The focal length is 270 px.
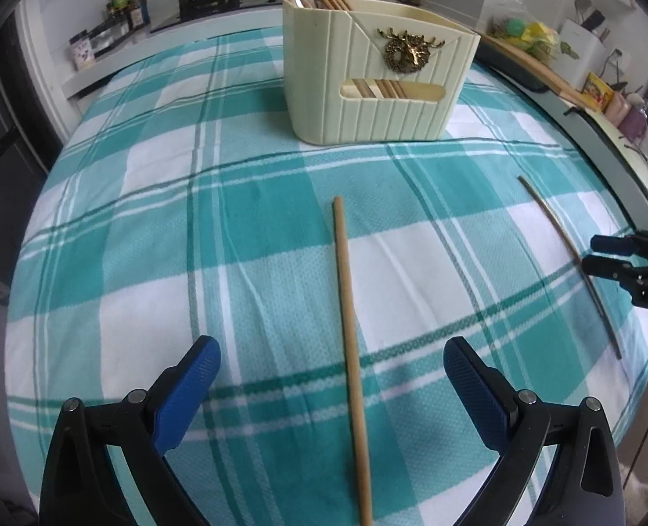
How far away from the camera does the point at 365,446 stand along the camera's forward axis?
11.9 centimetres

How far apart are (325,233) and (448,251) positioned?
3.47 inches

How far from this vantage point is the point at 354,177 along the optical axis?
0.683 feet

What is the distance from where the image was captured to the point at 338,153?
221mm

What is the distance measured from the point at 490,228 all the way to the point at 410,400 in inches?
5.98

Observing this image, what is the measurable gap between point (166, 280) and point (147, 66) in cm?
54.1

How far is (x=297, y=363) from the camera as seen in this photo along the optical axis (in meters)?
0.14

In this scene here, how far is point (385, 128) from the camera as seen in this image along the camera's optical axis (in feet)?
0.72

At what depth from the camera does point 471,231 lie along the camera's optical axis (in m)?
0.19

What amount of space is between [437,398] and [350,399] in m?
0.05

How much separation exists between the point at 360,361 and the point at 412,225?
0.10m

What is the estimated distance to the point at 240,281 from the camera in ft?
0.54

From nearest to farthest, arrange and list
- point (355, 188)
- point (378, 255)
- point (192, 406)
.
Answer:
1. point (192, 406)
2. point (378, 255)
3. point (355, 188)

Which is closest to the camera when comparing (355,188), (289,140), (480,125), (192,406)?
(192,406)

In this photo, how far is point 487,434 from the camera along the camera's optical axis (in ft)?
0.21

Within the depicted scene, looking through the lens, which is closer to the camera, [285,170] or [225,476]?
[225,476]

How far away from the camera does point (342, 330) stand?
0.15m

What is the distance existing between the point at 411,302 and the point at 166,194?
206 mm

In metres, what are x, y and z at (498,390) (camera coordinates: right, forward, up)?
(0.056, 0.067, -0.041)

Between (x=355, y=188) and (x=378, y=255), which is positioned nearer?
(x=378, y=255)

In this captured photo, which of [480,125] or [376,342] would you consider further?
[480,125]

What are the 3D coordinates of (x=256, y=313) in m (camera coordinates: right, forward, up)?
(-0.040, 0.154, -0.029)

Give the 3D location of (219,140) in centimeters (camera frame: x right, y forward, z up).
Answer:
(-10.1, 22.8, 11.7)
